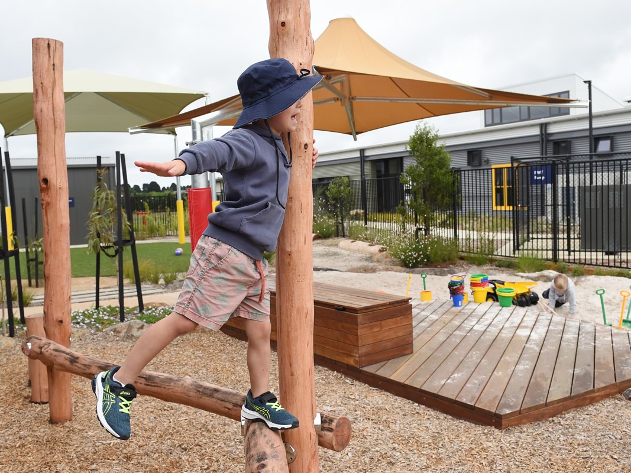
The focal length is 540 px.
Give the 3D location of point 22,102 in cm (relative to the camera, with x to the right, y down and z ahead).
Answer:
(-478, -218, 869)

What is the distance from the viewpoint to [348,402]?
4.14 meters

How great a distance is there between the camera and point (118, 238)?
260 inches

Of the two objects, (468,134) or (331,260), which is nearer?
(331,260)

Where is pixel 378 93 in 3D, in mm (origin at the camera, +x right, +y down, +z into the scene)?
(797, -1816, 6831)

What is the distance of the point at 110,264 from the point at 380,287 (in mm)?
7320

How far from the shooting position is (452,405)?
3.90 meters

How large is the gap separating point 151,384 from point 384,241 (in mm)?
12224

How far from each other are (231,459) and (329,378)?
4.87 ft

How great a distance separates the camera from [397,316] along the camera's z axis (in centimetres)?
475

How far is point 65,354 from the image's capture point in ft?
11.0

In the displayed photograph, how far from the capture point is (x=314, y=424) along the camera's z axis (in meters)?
2.44

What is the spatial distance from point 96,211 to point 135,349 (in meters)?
5.57

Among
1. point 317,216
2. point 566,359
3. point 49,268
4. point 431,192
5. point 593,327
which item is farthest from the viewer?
point 317,216

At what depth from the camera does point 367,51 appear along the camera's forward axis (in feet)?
19.6

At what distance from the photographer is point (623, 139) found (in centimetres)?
2001

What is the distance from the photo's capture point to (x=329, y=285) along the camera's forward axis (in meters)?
5.94

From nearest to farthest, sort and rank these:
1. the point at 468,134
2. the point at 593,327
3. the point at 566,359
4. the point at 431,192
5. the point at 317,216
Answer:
the point at 566,359
the point at 593,327
the point at 431,192
the point at 317,216
the point at 468,134

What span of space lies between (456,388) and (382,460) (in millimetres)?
1043

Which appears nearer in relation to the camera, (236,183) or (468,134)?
(236,183)

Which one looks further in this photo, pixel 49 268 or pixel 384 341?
pixel 384 341

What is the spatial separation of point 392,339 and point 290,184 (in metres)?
2.82

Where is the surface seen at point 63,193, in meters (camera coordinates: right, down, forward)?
(-1.83, -0.32, 3.88)
